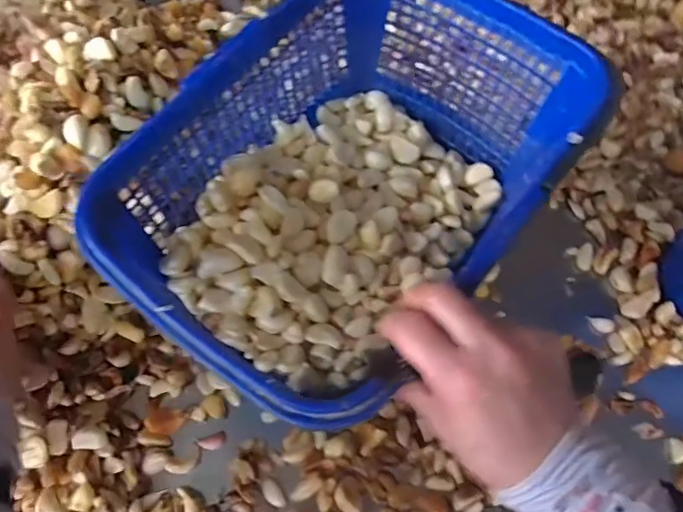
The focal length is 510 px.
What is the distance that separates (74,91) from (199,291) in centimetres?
21.1

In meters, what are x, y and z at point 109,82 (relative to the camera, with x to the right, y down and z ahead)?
(-0.208, -0.153, 0.468)

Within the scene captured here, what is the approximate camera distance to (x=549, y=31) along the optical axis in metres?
0.389

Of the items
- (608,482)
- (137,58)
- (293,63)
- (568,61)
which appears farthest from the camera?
(137,58)

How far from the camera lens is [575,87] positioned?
1.308ft

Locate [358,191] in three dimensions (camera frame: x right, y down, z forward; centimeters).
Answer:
(1.4, -5.4, 45.3)

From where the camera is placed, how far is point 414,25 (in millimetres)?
450

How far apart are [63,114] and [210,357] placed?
276 millimetres

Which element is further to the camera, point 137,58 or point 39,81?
point 137,58

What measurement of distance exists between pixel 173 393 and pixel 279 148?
0.238 meters

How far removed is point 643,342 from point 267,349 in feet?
1.139

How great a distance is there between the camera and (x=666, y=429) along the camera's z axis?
1.481ft

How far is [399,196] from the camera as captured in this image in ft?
1.521

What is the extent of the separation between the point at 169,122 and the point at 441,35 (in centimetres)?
23.4

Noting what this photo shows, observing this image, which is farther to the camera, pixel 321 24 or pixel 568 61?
pixel 321 24

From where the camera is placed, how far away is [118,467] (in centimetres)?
40.3

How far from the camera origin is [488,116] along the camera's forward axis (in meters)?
0.462

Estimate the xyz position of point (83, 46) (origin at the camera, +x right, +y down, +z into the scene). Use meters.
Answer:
(-0.233, -0.186, 0.475)

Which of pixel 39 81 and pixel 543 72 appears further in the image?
pixel 39 81

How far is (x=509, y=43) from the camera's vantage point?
0.416 m

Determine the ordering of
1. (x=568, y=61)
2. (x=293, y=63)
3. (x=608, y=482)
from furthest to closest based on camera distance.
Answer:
(x=293, y=63), (x=568, y=61), (x=608, y=482)

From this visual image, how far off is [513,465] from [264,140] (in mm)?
330

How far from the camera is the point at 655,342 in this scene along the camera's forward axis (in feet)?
1.574
